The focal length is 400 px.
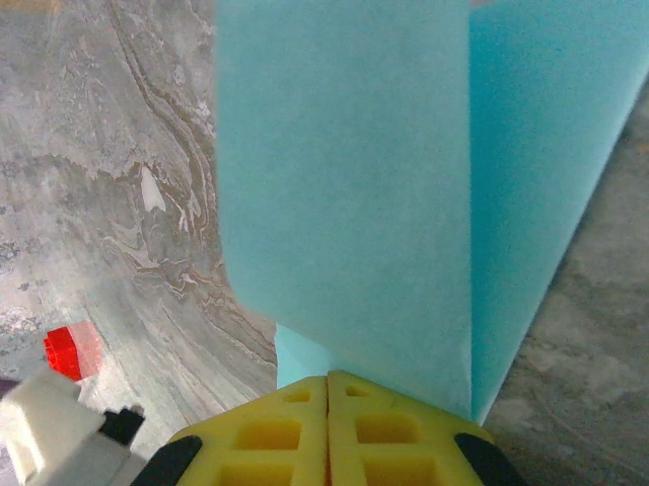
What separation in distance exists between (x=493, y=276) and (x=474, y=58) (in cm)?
3.1

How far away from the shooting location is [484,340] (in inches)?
2.43

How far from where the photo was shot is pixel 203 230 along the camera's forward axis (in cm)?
12.7

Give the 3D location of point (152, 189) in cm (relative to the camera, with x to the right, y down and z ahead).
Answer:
(-6.6, -2.0, 15.0)

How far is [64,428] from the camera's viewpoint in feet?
0.382

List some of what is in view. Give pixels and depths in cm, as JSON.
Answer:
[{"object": "sheet", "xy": [345, 203], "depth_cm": 7.6}]

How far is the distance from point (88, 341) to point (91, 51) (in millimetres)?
272

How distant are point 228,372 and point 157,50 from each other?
10.8 cm

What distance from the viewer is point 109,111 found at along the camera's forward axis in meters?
0.165

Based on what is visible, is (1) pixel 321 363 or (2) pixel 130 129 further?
(2) pixel 130 129

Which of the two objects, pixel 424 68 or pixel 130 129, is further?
pixel 130 129

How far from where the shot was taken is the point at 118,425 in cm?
12.8

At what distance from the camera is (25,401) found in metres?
0.120

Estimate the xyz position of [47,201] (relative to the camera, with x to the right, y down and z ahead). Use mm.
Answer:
(-234, -35, 329)

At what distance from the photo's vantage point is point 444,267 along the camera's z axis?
63 mm

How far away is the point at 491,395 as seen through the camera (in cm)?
6.4

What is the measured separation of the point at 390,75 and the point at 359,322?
4.7 centimetres
